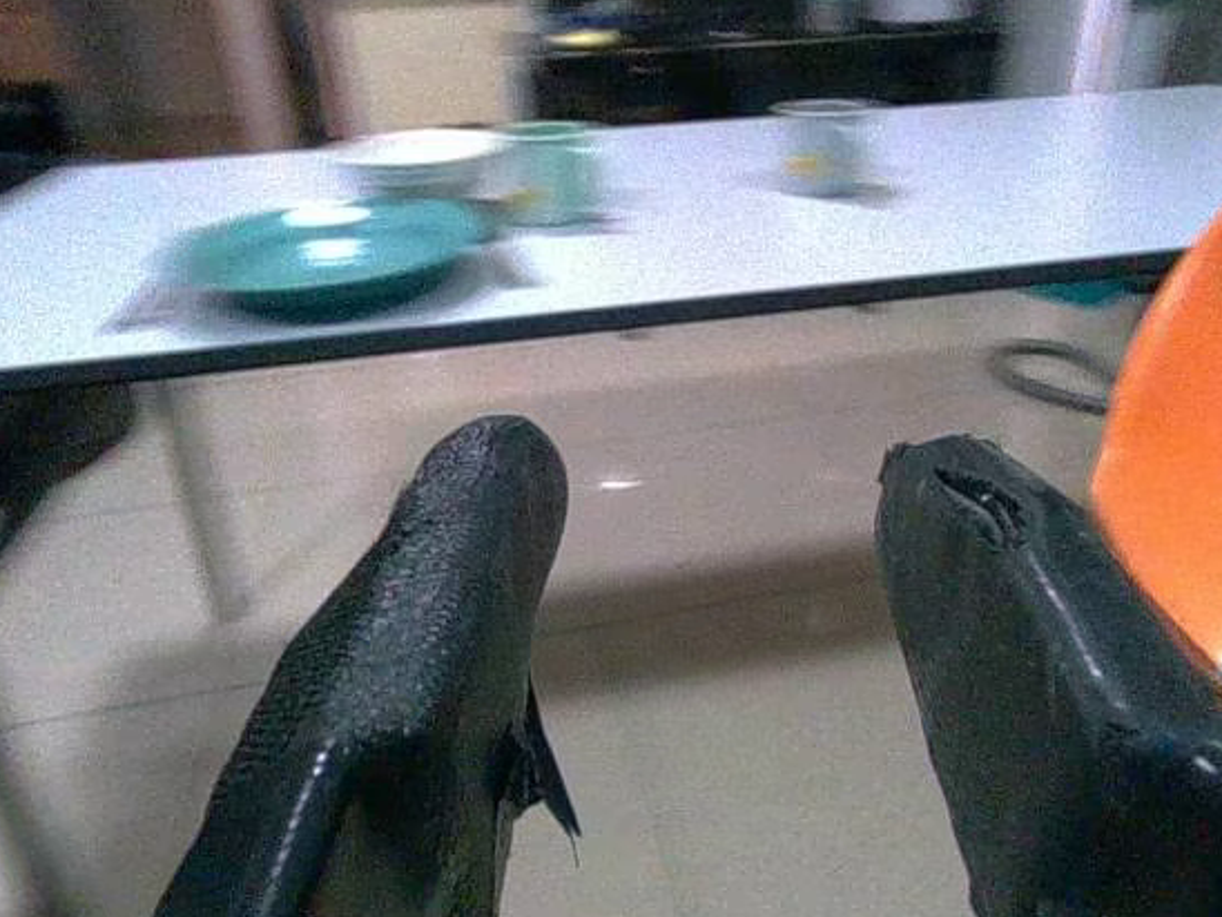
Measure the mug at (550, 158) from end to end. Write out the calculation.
Actual span ≈ 9.3 cm
Endpoints: (549, 121), (553, 223)
Span in the image = √((553 - 549)² + (223 - 121)²) = 102 px
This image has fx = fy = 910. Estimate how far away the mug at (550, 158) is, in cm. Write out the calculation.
Distance from the camera = focal length · actual span / span in the image = 910 · 9.3 / 102 = 83.0 cm
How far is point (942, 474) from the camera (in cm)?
8.4
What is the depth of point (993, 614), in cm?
7.0
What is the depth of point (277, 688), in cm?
6.1
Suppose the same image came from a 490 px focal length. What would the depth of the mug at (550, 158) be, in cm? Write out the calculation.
Distance from the camera = focal length · actual span / span in the image = 490 · 9.3 / 102 = 44.7 cm
